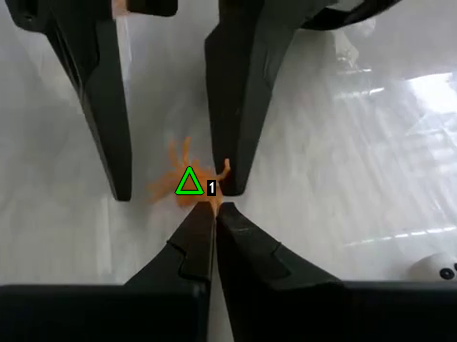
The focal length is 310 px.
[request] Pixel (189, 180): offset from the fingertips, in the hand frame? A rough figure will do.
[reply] left by 11 mm, up by 14 mm, forward by 5 mm
